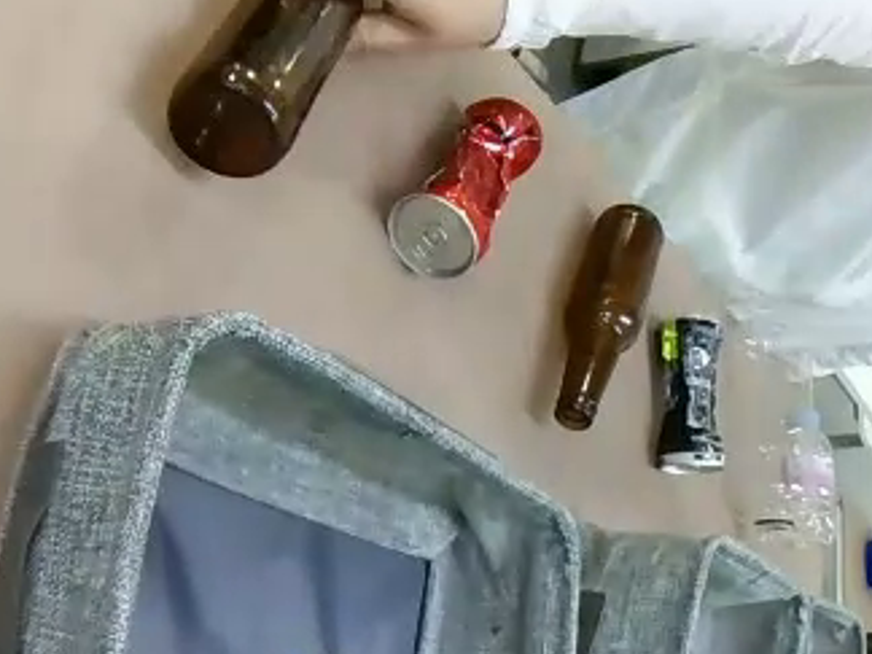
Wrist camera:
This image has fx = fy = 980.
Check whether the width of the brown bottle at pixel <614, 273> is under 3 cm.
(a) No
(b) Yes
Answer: a
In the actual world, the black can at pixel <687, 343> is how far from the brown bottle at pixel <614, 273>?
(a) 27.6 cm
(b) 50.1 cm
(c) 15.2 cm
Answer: c
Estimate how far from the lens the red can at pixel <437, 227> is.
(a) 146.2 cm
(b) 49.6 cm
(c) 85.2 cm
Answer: b
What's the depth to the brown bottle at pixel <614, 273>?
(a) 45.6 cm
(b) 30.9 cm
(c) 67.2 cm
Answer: c
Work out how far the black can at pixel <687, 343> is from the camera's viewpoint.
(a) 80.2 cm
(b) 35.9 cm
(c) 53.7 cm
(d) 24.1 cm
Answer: a
